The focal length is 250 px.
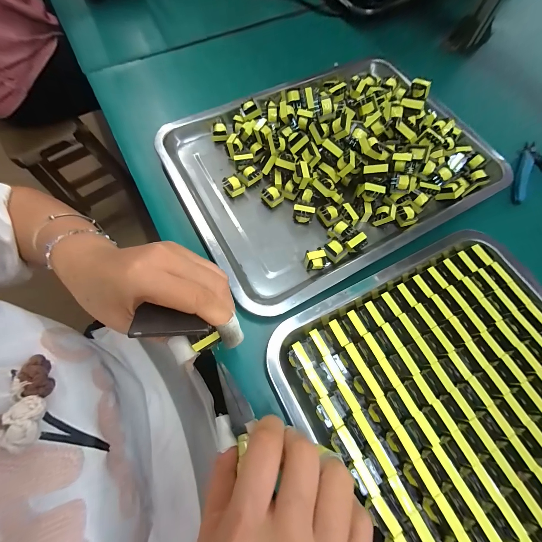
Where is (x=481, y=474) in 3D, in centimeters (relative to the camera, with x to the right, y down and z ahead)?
(16.3, 15.7, 19.4)

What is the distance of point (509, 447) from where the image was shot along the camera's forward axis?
0.204 meters

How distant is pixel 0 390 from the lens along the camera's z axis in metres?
0.162

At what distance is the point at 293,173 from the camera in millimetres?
299

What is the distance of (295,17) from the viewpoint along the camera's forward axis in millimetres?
484

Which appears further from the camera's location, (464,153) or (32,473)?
(464,153)

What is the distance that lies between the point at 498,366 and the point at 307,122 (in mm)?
321

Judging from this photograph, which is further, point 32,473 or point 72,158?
point 72,158

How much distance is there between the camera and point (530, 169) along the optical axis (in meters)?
0.336

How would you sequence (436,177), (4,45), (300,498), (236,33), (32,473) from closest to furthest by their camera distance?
1. (300,498)
2. (32,473)
3. (436,177)
4. (236,33)
5. (4,45)

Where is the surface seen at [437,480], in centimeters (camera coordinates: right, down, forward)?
(12.7, 15.9, 19.1)

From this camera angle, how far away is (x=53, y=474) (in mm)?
165

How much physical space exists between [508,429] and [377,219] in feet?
0.723

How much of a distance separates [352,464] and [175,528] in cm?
18.7

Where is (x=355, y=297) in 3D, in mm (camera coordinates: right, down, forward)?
(85, 27, 252)

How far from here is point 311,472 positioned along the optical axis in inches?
5.32

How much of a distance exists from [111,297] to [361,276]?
21.7 cm

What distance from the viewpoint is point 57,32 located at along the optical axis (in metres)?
0.687

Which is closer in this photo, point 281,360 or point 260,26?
point 281,360

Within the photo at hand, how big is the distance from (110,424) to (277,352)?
15.1 cm

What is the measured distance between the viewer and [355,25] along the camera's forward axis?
0.456m

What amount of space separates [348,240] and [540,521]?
0.261m

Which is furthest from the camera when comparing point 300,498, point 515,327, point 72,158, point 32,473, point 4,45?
point 72,158
